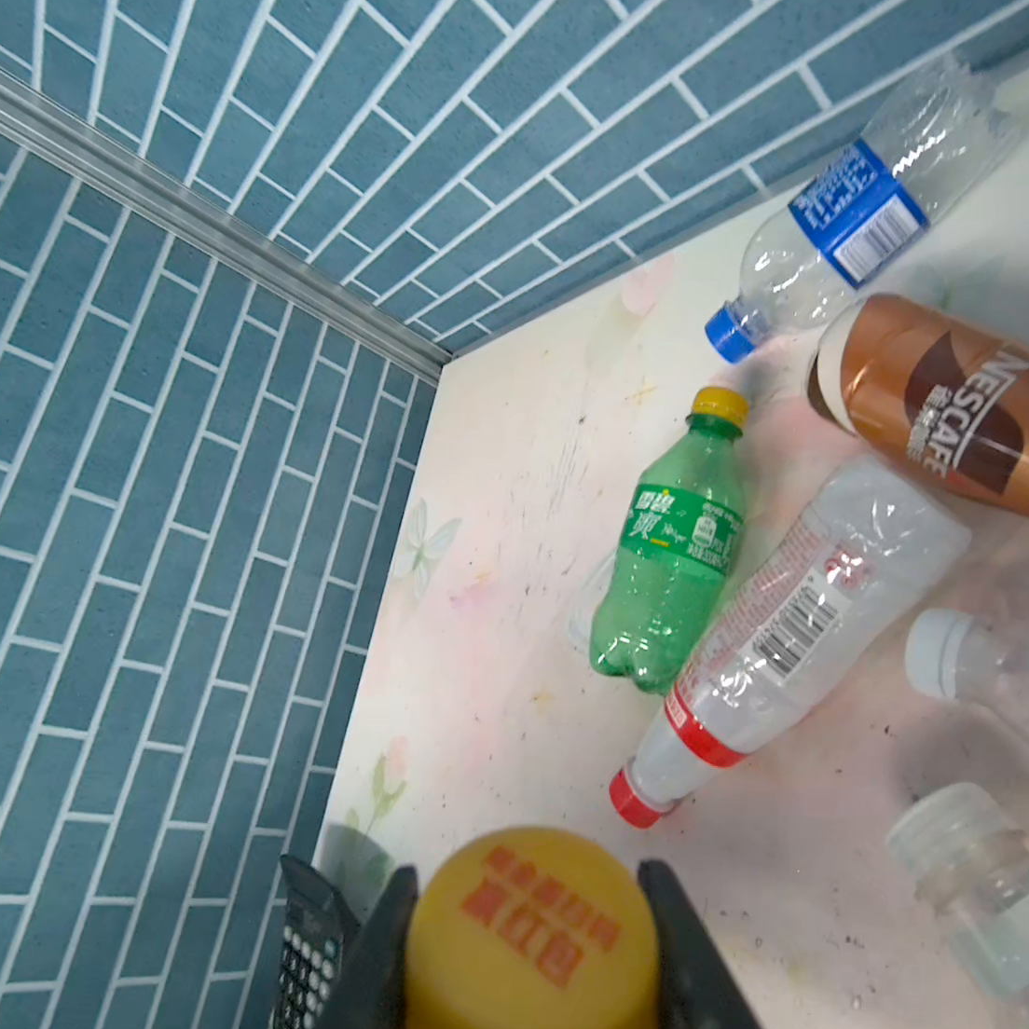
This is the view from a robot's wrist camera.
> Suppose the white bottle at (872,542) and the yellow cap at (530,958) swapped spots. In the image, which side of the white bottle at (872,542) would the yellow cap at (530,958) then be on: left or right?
Right.
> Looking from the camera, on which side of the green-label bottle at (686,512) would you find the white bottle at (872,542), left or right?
Right.
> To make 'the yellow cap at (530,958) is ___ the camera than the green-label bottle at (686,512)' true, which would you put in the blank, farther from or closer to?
Closer to.
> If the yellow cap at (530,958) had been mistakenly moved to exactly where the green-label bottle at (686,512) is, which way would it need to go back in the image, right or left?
Left.
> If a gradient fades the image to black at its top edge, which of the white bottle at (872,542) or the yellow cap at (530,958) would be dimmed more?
The white bottle.
